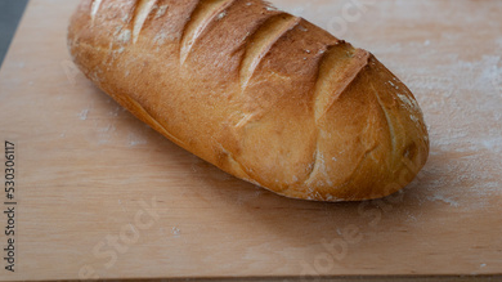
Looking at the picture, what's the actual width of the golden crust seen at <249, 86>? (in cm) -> The golden crust seen at <249, 86>: about 10.6 centimeters.
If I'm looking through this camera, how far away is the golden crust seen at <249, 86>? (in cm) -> Looks like 70.2 centimeters.
